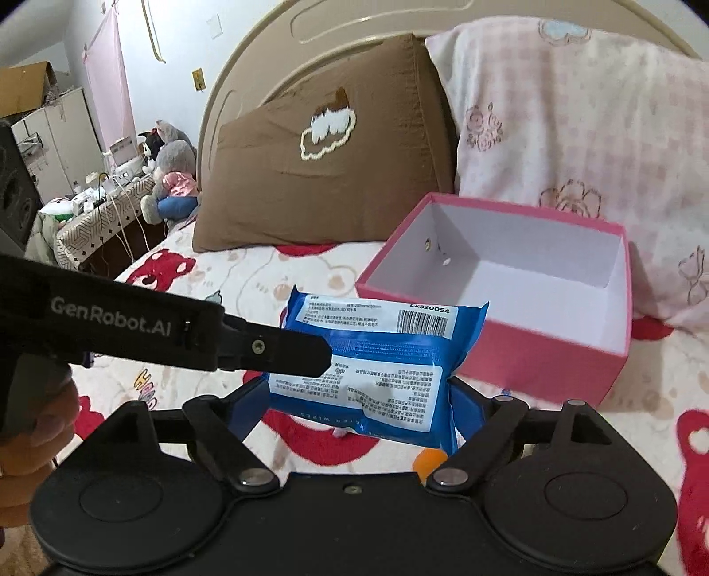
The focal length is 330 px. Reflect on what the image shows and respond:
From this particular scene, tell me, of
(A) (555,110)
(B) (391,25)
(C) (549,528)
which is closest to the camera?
(C) (549,528)

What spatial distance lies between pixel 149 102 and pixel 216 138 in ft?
2.472

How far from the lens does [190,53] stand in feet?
2.703

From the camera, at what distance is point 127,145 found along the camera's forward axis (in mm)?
1212

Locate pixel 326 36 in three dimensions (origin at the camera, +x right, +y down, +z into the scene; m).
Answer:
(-0.053, -0.548, 0.504)

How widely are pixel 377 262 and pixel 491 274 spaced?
0.620ft

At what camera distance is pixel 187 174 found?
113.6cm

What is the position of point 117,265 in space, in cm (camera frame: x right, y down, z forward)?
(-99.4, -17.3, 112.8)

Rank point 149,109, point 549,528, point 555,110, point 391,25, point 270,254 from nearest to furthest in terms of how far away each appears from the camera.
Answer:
point 549,528 → point 555,110 → point 391,25 → point 270,254 → point 149,109

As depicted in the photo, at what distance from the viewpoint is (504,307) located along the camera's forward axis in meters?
0.403

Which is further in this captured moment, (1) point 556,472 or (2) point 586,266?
(2) point 586,266

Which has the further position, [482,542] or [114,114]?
[114,114]

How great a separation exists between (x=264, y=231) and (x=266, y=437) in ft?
1.442

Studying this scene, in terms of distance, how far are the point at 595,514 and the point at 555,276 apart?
45.6cm

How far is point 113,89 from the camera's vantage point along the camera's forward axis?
123.0cm

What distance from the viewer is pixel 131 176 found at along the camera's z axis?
1.239 m

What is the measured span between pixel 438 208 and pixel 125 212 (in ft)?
4.220

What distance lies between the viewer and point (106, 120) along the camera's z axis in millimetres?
1467

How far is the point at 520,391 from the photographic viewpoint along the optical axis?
1.030 feet

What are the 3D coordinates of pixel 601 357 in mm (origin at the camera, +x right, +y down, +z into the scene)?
(205, 42, 213)

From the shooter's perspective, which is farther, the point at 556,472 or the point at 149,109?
the point at 149,109

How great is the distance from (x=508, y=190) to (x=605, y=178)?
14.7 centimetres

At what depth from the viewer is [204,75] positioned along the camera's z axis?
867 millimetres
